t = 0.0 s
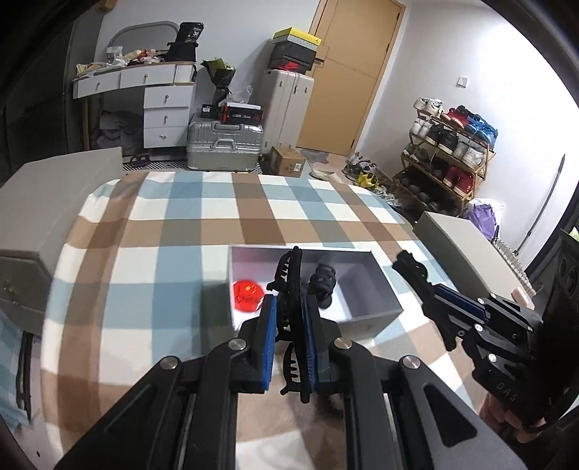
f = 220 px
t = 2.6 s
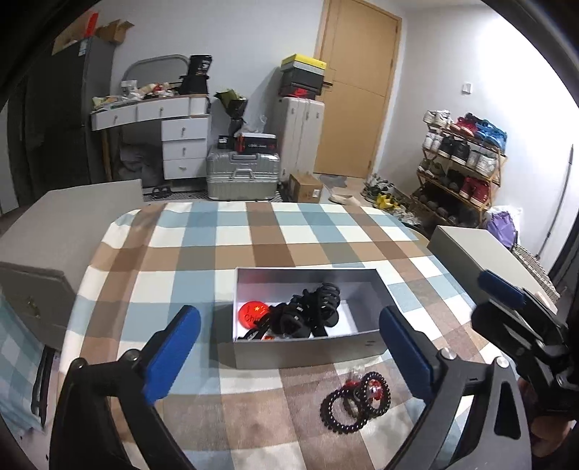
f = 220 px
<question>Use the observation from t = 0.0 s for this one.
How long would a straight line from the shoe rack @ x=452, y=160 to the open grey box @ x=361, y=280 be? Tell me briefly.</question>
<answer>Looks like 1507 millimeters.</answer>
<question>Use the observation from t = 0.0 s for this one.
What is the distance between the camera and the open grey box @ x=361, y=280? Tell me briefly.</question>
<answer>It's roughly 284 millimeters from the lens.</answer>
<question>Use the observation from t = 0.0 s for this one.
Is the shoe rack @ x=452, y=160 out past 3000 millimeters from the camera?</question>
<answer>no</answer>
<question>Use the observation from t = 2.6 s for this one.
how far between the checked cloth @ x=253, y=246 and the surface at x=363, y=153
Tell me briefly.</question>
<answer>Around 2252 millimeters, point to point.</answer>
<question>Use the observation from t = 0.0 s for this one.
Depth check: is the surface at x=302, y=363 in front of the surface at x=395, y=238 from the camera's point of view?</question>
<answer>yes</answer>
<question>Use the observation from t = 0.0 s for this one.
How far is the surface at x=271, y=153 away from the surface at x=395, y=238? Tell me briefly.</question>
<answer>Roughly 1291 millimeters.</answer>
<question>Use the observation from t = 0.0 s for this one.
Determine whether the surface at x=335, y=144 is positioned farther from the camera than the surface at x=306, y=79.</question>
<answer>yes</answer>
